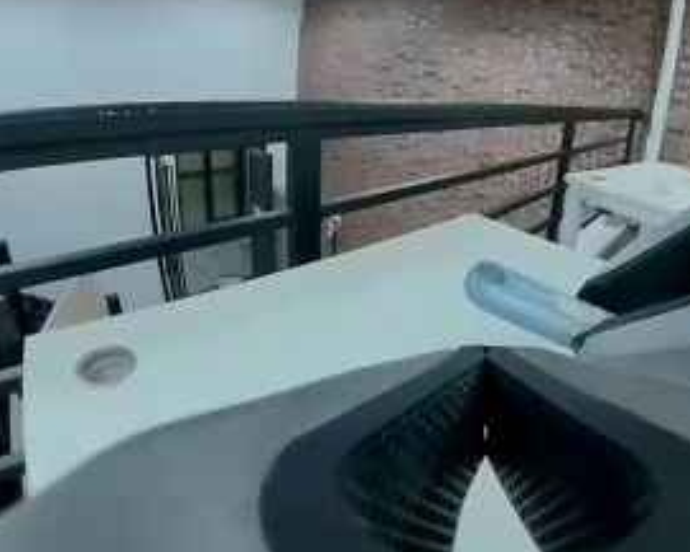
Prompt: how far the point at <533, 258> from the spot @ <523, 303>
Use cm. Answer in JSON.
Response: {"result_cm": 60.6}

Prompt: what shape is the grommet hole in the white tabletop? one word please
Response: round

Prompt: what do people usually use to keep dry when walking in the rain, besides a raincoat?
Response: an umbrella

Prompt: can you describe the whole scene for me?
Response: a white table stands beside a dark railing, with a brick wall and a pale plain wall behind it. a light blue object with a hole in its end is on the table near the gripper's finger on the right. there's another white table or stand further back on the right.

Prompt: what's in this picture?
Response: a white table next to a dark metal railing, with a light blue object on the tabletop and a gripper in the foreground.

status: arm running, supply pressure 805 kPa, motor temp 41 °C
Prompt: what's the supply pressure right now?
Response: 805 kPa

